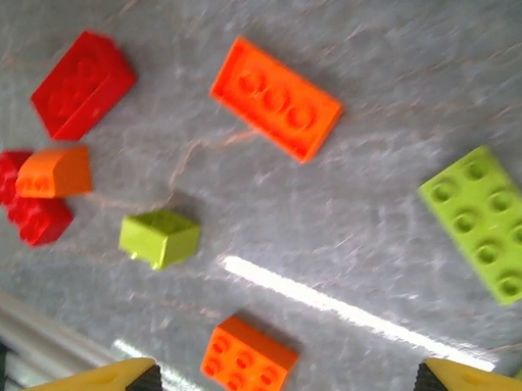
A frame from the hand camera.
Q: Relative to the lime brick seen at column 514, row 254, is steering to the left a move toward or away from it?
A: Away from
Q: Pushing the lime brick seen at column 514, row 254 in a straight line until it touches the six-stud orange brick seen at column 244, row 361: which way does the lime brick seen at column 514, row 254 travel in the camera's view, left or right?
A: Left
